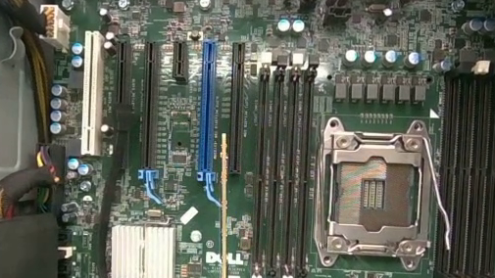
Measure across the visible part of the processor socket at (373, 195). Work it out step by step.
Physical size ≈ 8.3 cm
Opposite edges: (371, 255), (376, 133)
Apparent size = √((376 − 371)² + (255 − 133)²) = 122 px
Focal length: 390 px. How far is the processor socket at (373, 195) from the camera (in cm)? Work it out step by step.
Distance from the camera = focal length × physical size / apparent size = 390 × 8.3 / 122 = 26.5 cm
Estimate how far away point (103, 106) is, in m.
0.278
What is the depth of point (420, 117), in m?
0.261
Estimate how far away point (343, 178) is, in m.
0.264
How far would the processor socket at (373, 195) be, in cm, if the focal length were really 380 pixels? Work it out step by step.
Distance from the camera = focal length × physical size / apparent size = 380 × 8.3 / 122 = 25.9 cm
